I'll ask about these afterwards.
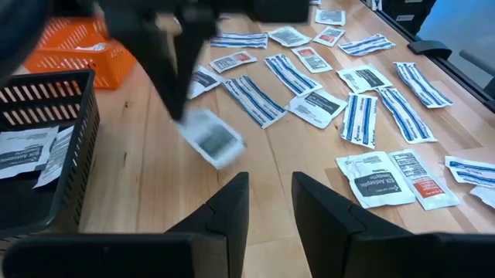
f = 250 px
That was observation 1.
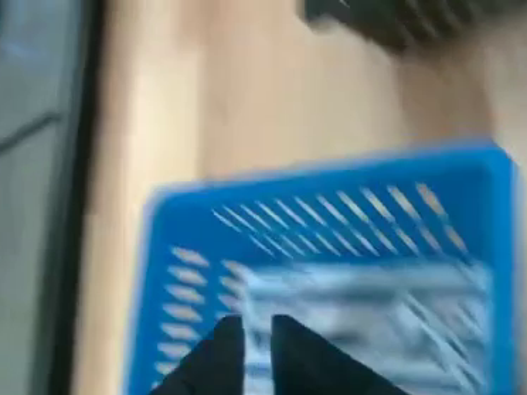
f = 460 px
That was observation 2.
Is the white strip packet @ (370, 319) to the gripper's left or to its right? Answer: right
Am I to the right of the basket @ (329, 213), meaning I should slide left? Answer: no
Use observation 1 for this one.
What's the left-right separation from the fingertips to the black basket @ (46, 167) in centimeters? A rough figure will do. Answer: left: 18cm
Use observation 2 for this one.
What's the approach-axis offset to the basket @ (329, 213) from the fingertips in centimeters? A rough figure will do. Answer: 4cm
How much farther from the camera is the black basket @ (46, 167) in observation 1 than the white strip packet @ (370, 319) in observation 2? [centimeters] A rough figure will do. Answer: 6cm
